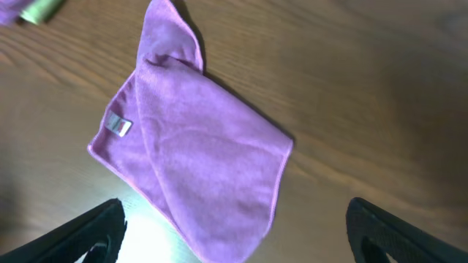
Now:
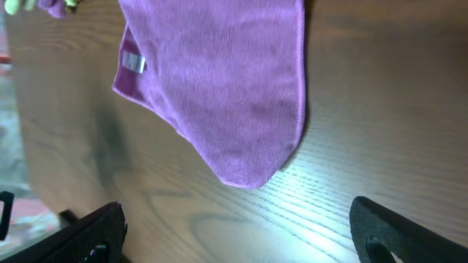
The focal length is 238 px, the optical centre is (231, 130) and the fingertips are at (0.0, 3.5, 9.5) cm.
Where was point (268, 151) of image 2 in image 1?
[249, 241]
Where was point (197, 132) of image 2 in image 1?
[189, 215]
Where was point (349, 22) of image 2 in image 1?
[308, 168]
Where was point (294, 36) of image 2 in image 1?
[278, 165]
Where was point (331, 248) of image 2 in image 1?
out of view
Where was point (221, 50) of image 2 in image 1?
[227, 155]
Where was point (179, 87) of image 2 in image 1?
[178, 170]
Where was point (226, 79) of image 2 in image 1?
[222, 177]
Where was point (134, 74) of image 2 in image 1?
[109, 134]
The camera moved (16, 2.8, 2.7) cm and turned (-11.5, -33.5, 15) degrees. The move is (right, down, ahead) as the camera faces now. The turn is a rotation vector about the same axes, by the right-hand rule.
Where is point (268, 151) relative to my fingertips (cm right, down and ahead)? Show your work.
Match in image 1: (249, 241)
Lens distortion: small
With the camera's turn undone = (249, 241) rotated by (11.5, 33.5, -15) degrees = (438, 178)
Disparity in x = 438 - 268 = 170 px
Pixels from centre = 438 - 231 = 207 px
Depth = (focal length · move right - pixels from centre · move ahead) / disparity = (238 · 16 - 207 · 2.7) / 170 = (3808 - 558.9) / 170 = 3249.1 / 170 = 19.1 cm
Right of the camera = (x - centre x) · depth / focal length = (268 - 231) · 19.1 / 238 = 3.0 cm
Down from the camera = (y - centre y) · depth / focal length = (151 - 130) · 19.1 / 238 = 1.7 cm
From the fingertips = (right, down, depth) - fingertips = (3.0, 1.7, 19.1) - (0.0, 3.5, 9.5) = (3.0, -1.8, 9.6) cm
Would the fingertips close on that exact spot? no
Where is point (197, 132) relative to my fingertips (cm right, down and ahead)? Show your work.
Match in image 1: (189, 215)
Lens distortion: small
With the camera's turn undone = (189, 215) rotated by (11.5, 33.5, -15) degrees = (351, 158)
Disparity in x = 351 - 197 = 154 px
Pixels from centre = 351 - 231 = 120 px
Depth = (focal length · move right - pixels from centre · move ahead) / disparity = (238 · 16 - 120 · 2.7) / 154 = (3808 - 324) / 154 = 3484 / 154 = 22.6 cm
Right of the camera = (x - centre x) · depth / focal length = (197 - 231) · 22.6 / 238 = -3.2 cm
Down from the camera = (y - centre y) · depth / focal length = (132 - 130) · 22.6 / 238 = 0.2 cm
From the fingertips = (right, down, depth) - fingertips = (-3.2, 0.2, 22.6) - (0.0, 3.5, 9.5) = (-3.2, -3.3, 13.1) cm
Would the fingertips close on that exact spot? no
